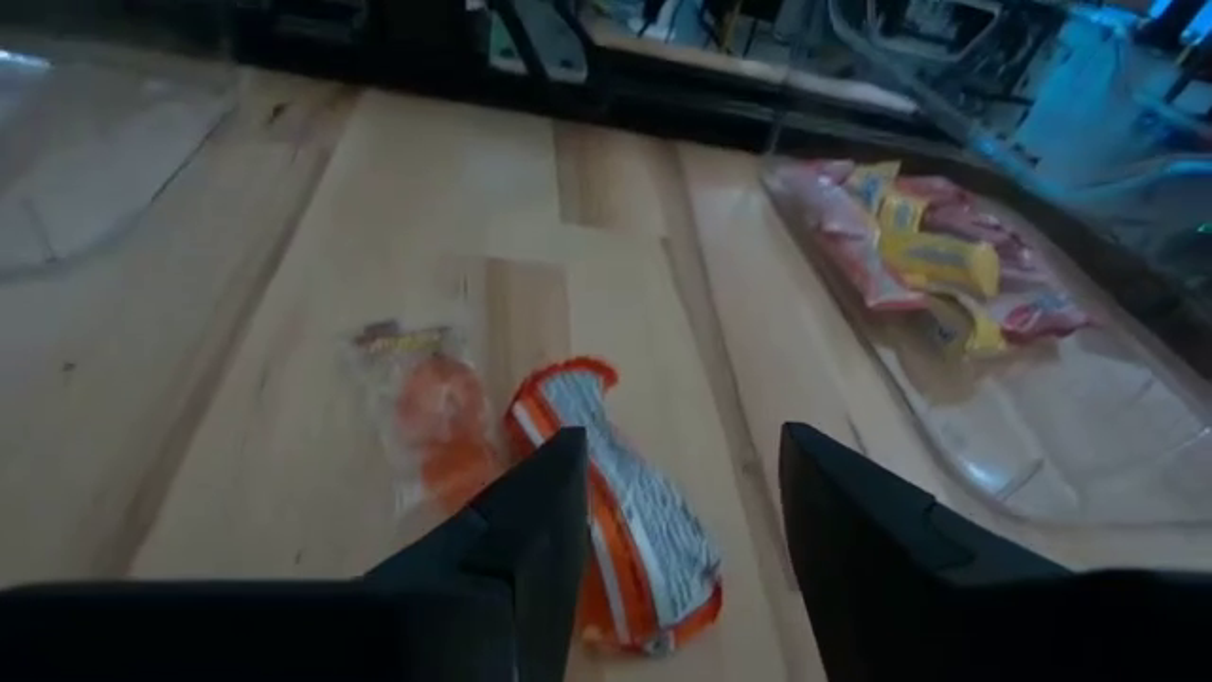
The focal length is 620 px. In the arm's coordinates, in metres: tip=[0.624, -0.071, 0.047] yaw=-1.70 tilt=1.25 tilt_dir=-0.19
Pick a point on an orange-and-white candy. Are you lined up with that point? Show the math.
Orange-and-white candy: at (616, 512)
Where the gripper would land if it went straight down: (630, 543)
Offset right in the image ≈ -0.003 m
Offset up in the image ≈ 0.006 m
Image right, in the arm's axes = (cos(yaw), sin(yaw)) = (cos(-1.70), sin(-1.70)) = (-0.129, -0.992)
Image up, in the arm's axes = (-sin(yaw), cos(yaw)) = (0.992, -0.129)
Move = offset right · image right + offset up · image up = -0.003 · (-0.129, -0.992) + 0.006 · (0.992, -0.129) = (0.006, 0.002) m
Target = tip + move = (0.624, -0.071) + (0.006, 0.002) = (0.630, -0.069) m
Length of the move = √(0.006² + 0.002²) = 0.006 m
Lined up (within 0.02 m)? 0.006 < 0.02, so yes
